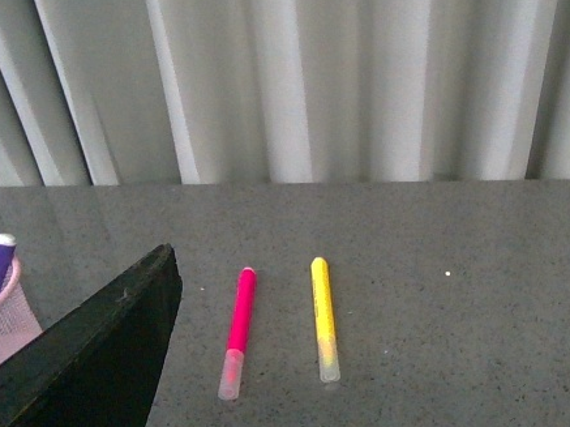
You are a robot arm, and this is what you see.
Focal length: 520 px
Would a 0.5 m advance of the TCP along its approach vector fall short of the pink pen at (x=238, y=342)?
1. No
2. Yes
1. No
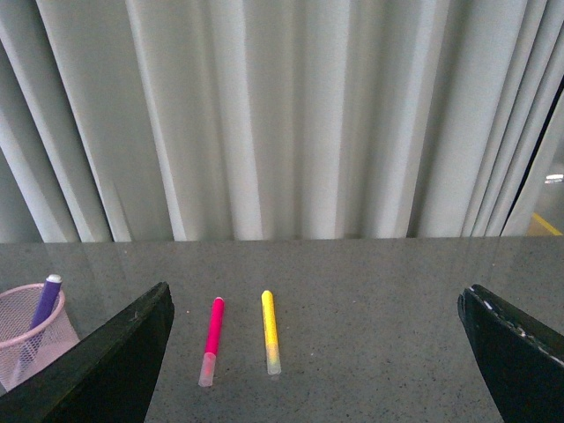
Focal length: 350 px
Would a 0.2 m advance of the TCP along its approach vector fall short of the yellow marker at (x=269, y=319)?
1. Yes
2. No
1. Yes
